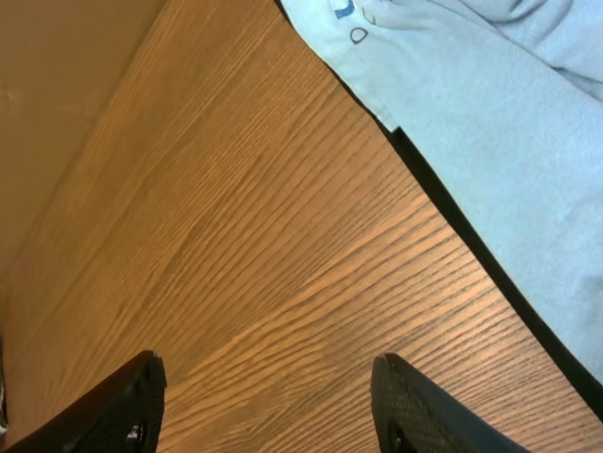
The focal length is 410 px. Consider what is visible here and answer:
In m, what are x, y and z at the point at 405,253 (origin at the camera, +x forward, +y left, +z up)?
(0.282, -0.069, -0.018)

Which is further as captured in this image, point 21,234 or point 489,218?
point 21,234

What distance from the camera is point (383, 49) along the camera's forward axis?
0.916ft

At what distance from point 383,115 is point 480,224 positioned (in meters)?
0.094

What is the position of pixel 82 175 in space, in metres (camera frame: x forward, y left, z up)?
(0.555, 0.313, 0.073)

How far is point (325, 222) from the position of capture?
12.59 inches

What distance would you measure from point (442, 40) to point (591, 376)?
0.199m

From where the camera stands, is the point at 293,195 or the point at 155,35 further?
the point at 155,35

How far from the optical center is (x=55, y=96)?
48.3 cm

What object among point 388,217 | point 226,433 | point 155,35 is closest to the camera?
point 388,217

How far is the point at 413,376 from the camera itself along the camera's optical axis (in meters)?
0.080

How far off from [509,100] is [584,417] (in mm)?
171

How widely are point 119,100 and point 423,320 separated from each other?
1.488 feet

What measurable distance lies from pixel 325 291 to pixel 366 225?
0.060m

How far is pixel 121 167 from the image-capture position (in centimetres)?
49.6

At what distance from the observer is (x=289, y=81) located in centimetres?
34.9

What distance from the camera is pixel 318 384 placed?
31.5 cm

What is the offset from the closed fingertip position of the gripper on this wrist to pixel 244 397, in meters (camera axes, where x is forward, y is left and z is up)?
(0.263, 0.042, -0.116)

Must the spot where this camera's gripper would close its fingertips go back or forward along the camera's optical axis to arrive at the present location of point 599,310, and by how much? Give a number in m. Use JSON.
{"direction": "forward", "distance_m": 0.111}

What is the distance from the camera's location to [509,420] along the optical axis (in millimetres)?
241

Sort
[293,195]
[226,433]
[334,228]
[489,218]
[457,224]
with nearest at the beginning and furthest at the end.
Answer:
[489,218] → [457,224] → [334,228] → [293,195] → [226,433]

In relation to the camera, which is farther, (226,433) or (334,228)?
(226,433)

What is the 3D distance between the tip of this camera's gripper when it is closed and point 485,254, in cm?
19.6

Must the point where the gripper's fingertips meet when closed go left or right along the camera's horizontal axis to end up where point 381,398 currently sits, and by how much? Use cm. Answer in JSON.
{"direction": "right", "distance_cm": 2.6}

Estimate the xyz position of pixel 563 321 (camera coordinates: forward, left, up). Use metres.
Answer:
(0.215, -0.131, -0.048)

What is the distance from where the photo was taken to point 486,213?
24.1 cm

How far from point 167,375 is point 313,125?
0.297 m
